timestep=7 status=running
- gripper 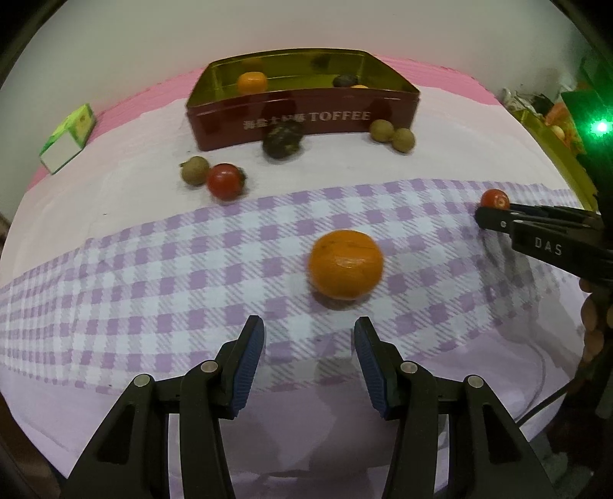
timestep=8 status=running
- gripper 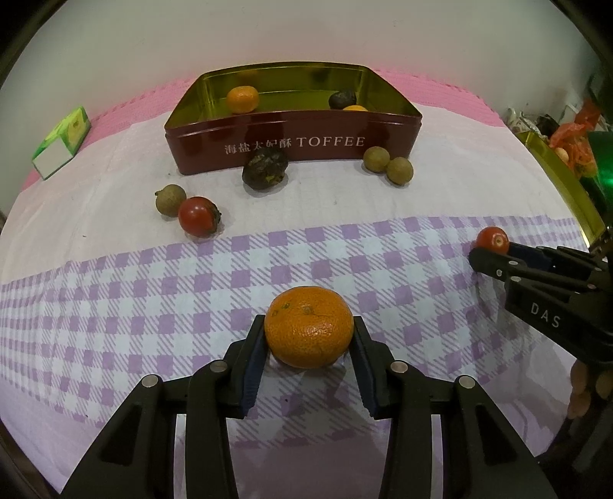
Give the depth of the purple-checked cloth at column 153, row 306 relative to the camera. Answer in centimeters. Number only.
13.1
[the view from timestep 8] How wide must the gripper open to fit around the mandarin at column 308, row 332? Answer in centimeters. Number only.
4.1
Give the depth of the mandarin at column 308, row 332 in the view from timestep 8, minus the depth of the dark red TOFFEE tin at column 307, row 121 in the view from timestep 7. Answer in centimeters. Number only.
-10.0
